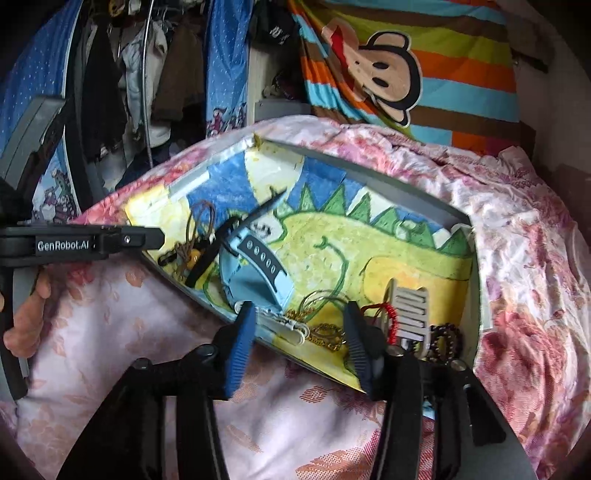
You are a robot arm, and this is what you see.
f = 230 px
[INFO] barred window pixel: not in view
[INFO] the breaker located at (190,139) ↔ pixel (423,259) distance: no breaker visible
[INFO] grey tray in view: yes
